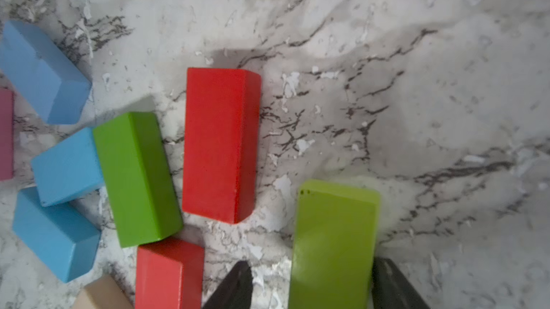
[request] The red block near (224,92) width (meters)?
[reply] The real-world width of the red block near (224,92) is close to 0.032 m.
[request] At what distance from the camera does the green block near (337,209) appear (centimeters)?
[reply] Looking through the camera, the green block near (337,209) is about 8.3 cm away.
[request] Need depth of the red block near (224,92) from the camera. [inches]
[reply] The range from the camera to the red block near (224,92) is 3.9 in.
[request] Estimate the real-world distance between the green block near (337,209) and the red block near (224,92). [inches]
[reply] The distance from the green block near (337,209) to the red block near (224,92) is 2.5 in.
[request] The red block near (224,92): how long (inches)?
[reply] In real life, the red block near (224,92) is about 2.3 in long.
